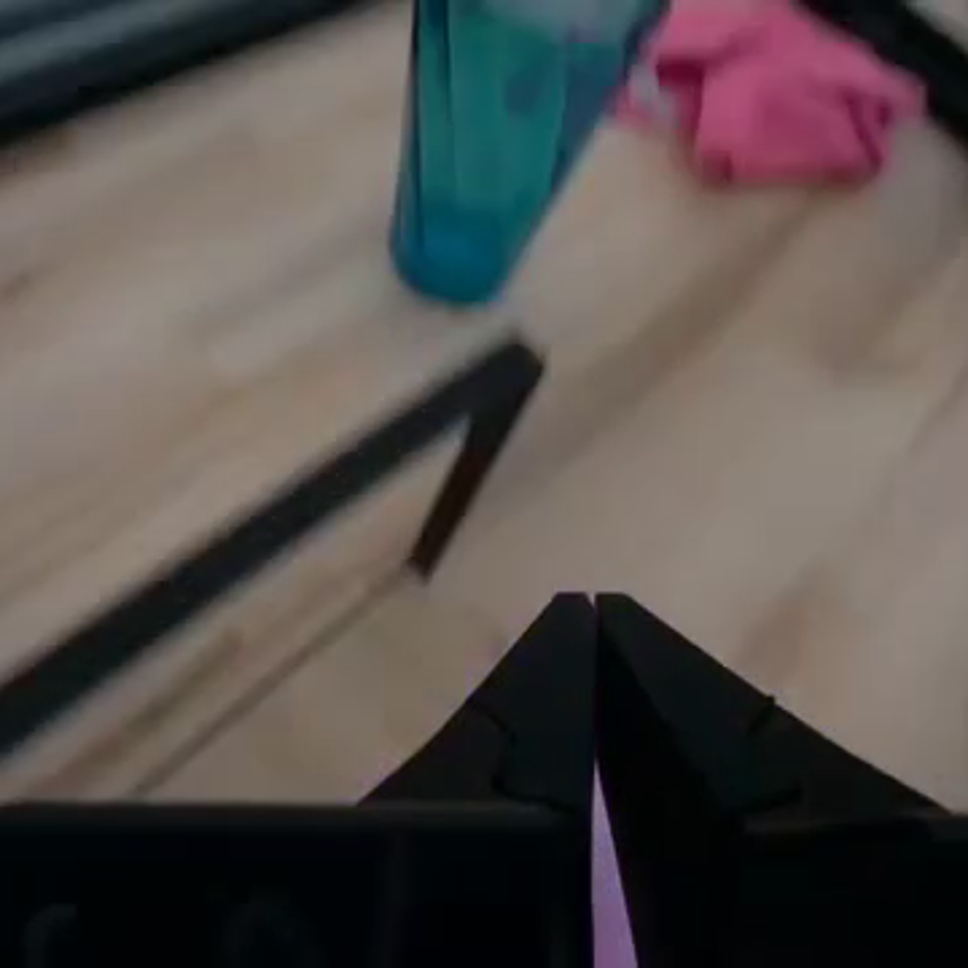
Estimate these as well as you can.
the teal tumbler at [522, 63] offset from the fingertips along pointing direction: 23.4 centimetres.
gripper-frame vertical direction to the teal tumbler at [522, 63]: Up.
